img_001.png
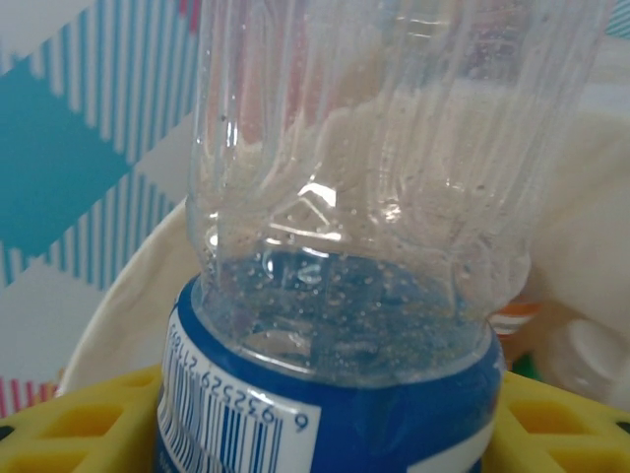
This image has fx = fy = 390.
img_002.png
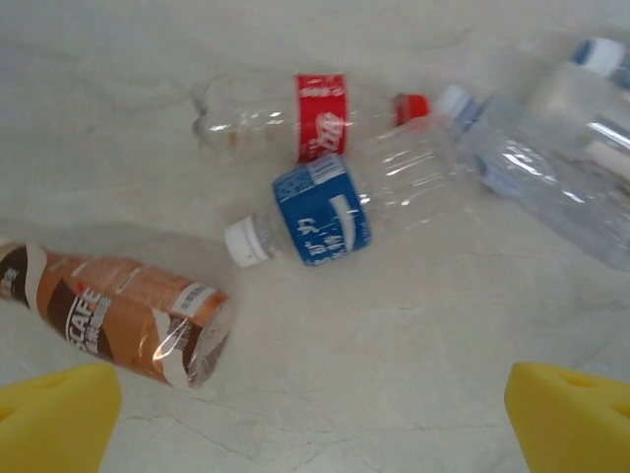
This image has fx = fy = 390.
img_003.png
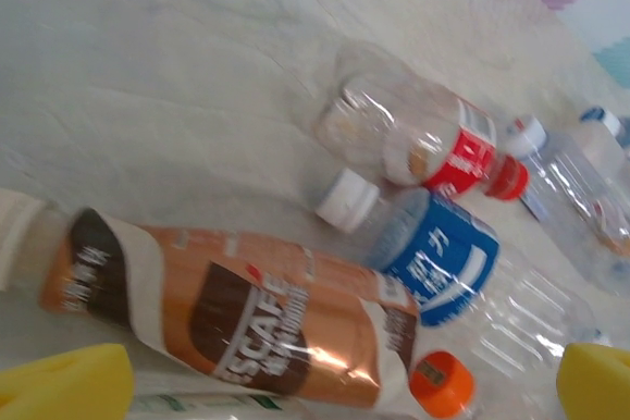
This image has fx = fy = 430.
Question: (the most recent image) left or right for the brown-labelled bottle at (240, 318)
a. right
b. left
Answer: b

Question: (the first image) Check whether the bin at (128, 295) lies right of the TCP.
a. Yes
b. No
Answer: b

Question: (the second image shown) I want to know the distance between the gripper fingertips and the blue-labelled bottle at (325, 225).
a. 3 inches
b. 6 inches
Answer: b

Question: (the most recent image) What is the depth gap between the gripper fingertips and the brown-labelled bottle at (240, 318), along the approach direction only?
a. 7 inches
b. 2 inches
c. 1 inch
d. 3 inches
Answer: b

